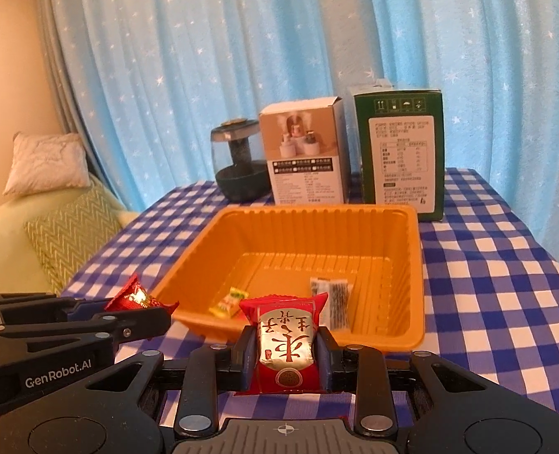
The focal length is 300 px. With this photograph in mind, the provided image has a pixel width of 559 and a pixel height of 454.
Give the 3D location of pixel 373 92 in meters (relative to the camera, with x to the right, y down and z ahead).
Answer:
(0.127, -0.187, 0.384)

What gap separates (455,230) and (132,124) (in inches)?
49.27

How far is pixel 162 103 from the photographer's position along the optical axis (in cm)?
100.1

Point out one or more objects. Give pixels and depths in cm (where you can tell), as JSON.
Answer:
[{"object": "candy", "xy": [230, 300], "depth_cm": 35.9}, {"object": "packet", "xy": [334, 300]}]

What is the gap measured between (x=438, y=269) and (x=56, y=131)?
185.8 centimetres

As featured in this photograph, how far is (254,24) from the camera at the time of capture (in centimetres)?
71.5

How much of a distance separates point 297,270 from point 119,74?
118.8 centimetres

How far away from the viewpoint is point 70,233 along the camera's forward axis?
3.548ft

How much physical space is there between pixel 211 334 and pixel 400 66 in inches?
28.99

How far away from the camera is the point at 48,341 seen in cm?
9.6

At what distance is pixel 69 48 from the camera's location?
1.046m

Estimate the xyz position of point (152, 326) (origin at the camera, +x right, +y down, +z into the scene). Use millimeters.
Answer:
(-75, 57, 165)

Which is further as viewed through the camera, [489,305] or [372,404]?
[489,305]

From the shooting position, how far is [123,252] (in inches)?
22.06

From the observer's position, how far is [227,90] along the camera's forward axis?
87.4cm

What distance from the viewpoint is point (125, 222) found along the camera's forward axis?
1.272 meters

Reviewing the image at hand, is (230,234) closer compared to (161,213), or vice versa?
(230,234)
